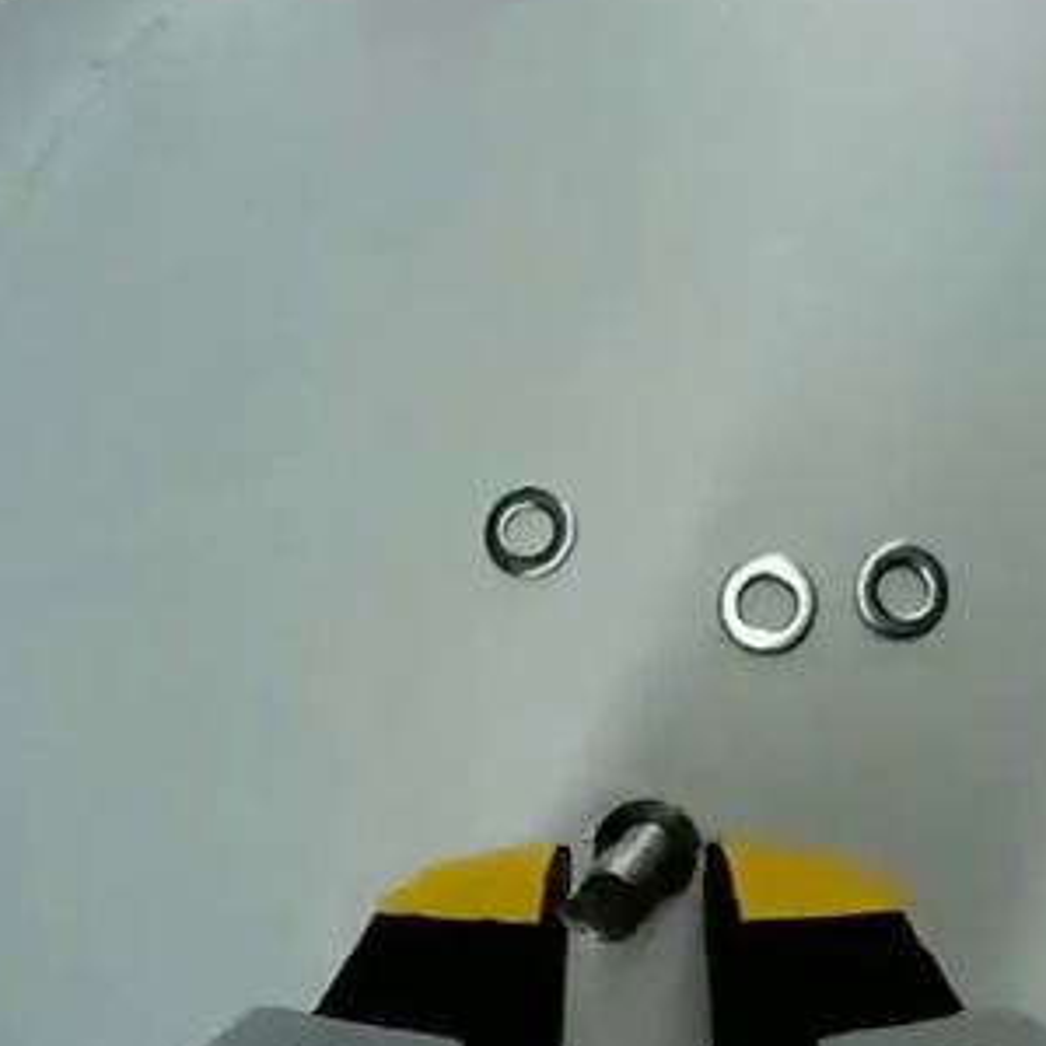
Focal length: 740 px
Query: Work out how far the lone washer at (x=529, y=529) is from the camera's viewpoint. (in cm) Leave out the unit.
Result: 15.7
Query: Teleop here, how wide is the lone washer at (x=529, y=529) so I can set the jaws? (in cm) Leave out the unit.
Result: 2.0
Query: Which of the white table at (x=337, y=229) and the threaded stud at (x=627, y=865) is at the front, depth-wise?
Result: threaded stud
